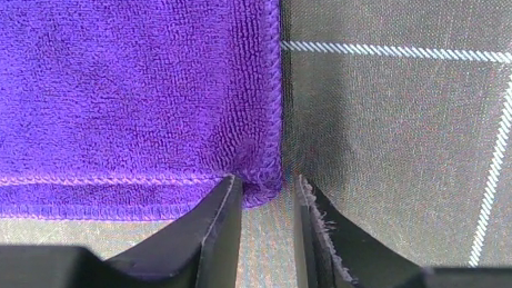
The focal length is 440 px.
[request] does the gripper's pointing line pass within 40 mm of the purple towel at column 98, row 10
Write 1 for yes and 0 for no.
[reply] 0
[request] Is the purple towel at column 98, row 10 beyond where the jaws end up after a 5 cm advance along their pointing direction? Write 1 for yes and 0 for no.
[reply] 0
